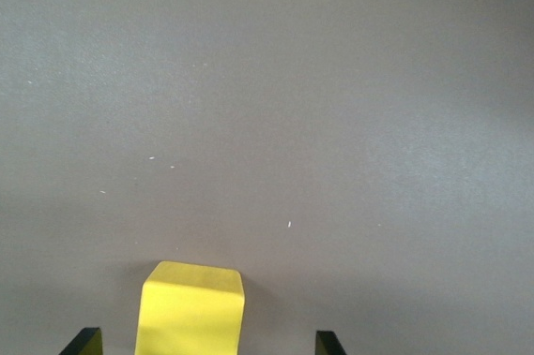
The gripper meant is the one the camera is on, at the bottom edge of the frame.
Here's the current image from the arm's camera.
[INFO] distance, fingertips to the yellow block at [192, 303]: 19 mm
